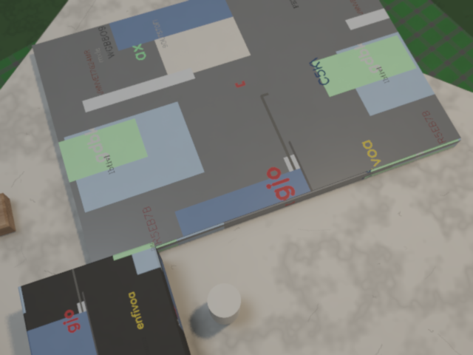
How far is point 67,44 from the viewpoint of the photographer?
35.2 cm

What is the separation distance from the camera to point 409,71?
0.347 meters

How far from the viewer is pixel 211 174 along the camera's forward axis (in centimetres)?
31.7

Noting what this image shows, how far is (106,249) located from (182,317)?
0.058 metres

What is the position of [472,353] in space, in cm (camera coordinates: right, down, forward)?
(13.1, 9.7, 29.0)

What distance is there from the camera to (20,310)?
29.6cm

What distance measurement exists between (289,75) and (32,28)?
3.026ft

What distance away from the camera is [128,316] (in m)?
0.256

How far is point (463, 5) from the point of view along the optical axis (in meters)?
1.139

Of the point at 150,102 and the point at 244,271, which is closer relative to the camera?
the point at 244,271

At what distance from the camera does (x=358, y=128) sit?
0.331 m

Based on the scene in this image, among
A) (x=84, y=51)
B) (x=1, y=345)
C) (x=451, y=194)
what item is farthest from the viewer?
(x=84, y=51)

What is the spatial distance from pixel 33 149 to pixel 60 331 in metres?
0.130

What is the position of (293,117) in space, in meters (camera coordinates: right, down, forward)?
(0.036, -0.038, 0.333)

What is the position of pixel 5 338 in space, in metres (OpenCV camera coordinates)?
(-0.128, 0.089, 0.290)

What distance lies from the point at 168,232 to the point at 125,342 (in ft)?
0.233

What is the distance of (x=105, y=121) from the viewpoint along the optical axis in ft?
1.083

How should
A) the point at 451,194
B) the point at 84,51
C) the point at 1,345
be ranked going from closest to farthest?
the point at 1,345 < the point at 451,194 < the point at 84,51

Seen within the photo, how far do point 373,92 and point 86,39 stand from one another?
0.637 ft

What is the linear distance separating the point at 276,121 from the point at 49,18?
0.939 meters

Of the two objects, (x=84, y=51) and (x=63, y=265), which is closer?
(x=63, y=265)

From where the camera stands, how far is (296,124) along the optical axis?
13.03 inches
